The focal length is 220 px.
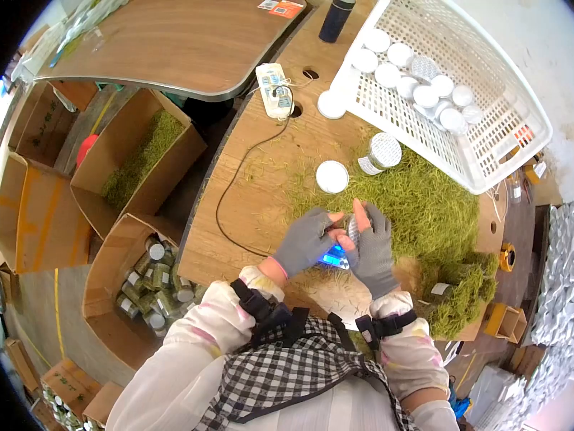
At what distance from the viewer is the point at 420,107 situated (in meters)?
0.578

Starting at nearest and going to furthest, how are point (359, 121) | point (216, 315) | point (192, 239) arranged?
point (216, 315) → point (192, 239) → point (359, 121)

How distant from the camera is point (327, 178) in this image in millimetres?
552

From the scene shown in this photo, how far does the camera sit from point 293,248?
0.350m

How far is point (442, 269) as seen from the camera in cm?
59.3

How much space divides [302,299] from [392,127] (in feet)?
1.612

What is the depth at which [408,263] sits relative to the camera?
22.61 inches

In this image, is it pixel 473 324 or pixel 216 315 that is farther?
pixel 473 324

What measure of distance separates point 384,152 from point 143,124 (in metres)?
1.423

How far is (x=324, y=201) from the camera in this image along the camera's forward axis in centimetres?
54.6

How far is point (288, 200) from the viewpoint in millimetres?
539

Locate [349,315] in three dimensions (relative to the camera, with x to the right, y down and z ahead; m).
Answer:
(0.165, 0.274, 0.540)

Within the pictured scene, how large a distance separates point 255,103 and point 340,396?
0.651 metres

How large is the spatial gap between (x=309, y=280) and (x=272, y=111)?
1.446 ft

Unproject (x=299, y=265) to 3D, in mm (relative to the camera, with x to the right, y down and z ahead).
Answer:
(19, 78, 342)

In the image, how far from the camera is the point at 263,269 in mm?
340

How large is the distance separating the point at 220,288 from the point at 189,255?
22.3cm

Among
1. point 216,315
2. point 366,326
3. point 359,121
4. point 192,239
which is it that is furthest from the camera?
point 359,121

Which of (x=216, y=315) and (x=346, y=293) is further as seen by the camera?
(x=346, y=293)

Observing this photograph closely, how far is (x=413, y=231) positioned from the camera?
542mm

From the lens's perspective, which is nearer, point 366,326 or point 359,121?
point 366,326

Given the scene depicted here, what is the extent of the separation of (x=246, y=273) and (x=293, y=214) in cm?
23.6

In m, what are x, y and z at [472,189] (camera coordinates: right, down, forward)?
(0.548, -0.084, 0.483)
